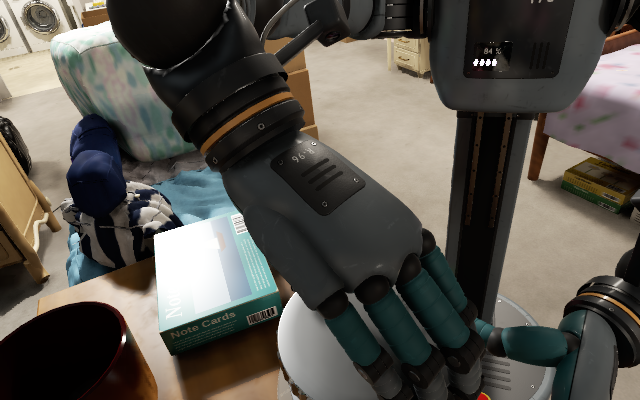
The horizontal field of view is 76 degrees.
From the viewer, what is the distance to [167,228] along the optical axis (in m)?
0.747

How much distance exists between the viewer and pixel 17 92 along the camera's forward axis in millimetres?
4417

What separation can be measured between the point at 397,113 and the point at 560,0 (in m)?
2.424

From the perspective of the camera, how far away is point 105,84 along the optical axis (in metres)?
1.054

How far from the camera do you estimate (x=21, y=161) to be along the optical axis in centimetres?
258.9

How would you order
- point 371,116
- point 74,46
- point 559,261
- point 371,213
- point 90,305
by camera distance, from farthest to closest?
point 371,116, point 559,261, point 74,46, point 90,305, point 371,213

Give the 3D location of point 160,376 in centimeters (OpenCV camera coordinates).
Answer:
(-20.5, 22.7, 52.5)

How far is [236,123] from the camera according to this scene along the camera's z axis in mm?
194

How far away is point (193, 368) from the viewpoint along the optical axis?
529 millimetres

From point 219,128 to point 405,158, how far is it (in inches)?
88.55

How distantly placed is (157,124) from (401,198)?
1.271 m

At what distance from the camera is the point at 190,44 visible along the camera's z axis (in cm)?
20.3

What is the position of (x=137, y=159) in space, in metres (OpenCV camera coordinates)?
(-0.541, -0.120, 1.211)

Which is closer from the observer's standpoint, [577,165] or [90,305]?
[90,305]

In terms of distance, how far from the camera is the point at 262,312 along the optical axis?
56.6 centimetres

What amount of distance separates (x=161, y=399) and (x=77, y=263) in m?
0.502

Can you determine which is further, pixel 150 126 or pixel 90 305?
pixel 150 126

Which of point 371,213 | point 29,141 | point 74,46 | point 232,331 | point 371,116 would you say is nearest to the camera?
point 371,213

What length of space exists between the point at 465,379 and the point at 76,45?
119.1 centimetres

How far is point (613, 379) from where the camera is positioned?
27.7 cm

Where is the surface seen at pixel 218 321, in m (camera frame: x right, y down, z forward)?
(-0.135, 0.162, 0.545)

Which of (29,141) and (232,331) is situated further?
(29,141)

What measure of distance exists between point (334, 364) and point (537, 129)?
6.543 feet
